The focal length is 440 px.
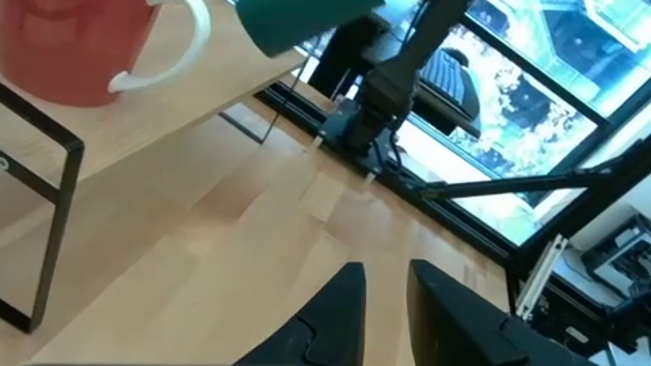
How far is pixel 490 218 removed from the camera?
809 mm

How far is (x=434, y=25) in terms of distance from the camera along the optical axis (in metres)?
0.653

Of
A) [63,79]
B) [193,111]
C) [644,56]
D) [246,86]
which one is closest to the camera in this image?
[63,79]

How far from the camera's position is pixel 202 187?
522 millimetres

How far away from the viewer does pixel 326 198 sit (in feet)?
2.093

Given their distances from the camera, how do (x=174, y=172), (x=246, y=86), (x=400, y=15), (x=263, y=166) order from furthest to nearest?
1. (x=400, y=15)
2. (x=263, y=166)
3. (x=174, y=172)
4. (x=246, y=86)

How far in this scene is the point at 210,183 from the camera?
1.749 feet

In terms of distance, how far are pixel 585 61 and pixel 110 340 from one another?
3.411 metres

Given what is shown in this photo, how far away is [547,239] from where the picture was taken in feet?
2.335

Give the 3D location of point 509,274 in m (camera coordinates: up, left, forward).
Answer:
(-0.162, -0.325, 0.755)

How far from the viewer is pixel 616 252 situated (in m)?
3.124

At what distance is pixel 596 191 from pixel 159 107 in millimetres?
626

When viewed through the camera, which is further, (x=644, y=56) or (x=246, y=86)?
(x=644, y=56)

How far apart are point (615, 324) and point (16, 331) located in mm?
871

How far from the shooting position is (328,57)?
43.80 inches

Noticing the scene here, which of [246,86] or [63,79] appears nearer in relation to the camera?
[63,79]

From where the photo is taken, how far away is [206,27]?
0.263 m

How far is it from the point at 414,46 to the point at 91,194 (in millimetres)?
484

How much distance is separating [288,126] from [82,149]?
0.517 metres

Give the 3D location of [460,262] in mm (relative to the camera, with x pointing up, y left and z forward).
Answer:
(-129, -219, 700)

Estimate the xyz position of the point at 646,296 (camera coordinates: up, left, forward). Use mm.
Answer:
(-193, -548, 715)

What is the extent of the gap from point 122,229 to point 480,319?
16.20 inches
